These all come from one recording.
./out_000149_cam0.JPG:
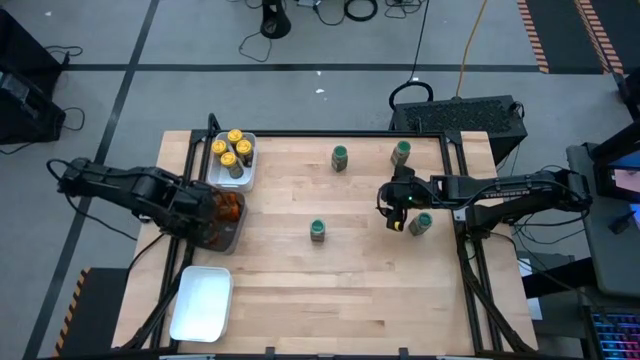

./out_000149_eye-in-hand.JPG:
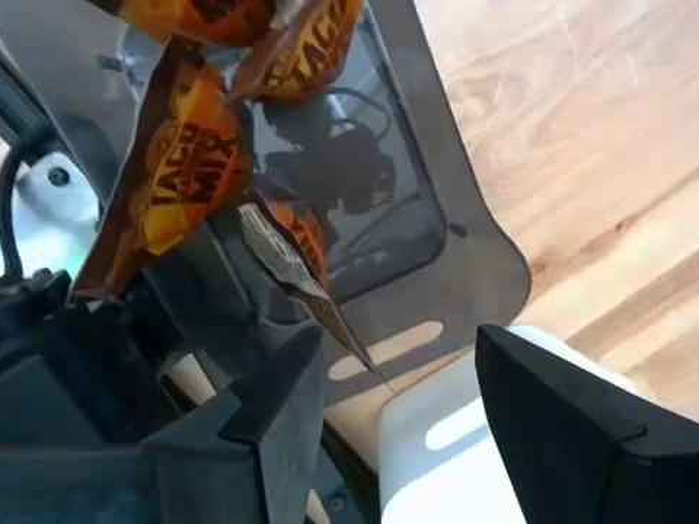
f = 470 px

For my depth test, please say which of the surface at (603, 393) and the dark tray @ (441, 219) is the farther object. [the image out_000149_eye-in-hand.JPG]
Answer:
The dark tray @ (441, 219).
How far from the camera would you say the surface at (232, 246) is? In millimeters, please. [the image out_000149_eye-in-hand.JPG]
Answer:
About 261 mm.
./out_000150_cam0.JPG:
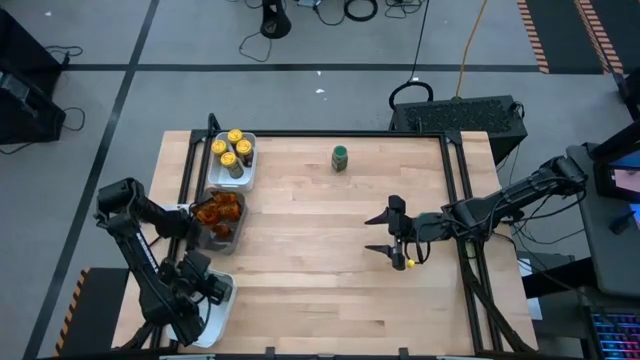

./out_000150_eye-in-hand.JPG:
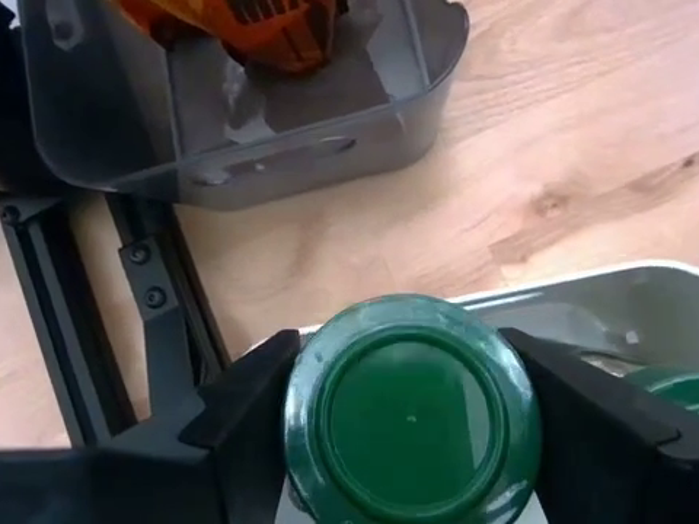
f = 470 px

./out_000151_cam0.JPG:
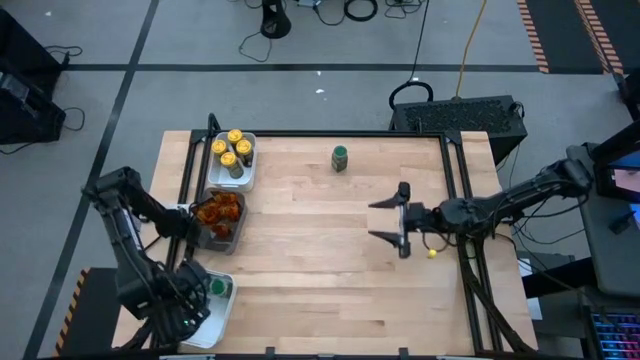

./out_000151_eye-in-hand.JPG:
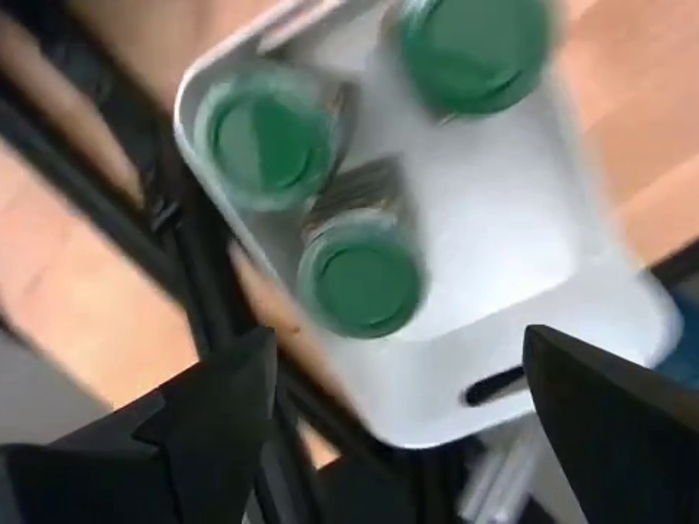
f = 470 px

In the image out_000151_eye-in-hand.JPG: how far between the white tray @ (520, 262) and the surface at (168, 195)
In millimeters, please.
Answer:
About 190 mm.
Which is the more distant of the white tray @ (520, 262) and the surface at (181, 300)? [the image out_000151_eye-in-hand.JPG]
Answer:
The white tray @ (520, 262).
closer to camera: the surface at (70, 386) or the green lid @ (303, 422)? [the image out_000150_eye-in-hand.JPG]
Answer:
The green lid @ (303, 422).
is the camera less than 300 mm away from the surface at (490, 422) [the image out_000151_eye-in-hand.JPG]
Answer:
Yes.
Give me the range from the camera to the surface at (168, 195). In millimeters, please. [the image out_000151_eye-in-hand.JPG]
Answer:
About 209 mm.
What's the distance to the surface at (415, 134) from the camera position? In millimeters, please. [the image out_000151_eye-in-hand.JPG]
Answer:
About 249 mm.
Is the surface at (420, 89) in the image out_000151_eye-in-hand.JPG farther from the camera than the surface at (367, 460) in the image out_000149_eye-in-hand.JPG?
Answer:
No.
